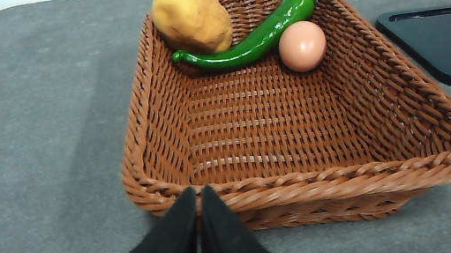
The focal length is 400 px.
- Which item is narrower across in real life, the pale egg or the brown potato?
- The pale egg
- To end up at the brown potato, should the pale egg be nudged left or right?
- Left
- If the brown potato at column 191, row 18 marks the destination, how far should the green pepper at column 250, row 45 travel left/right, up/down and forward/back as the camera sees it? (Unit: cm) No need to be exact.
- 6 cm left; 2 cm up; 4 cm back
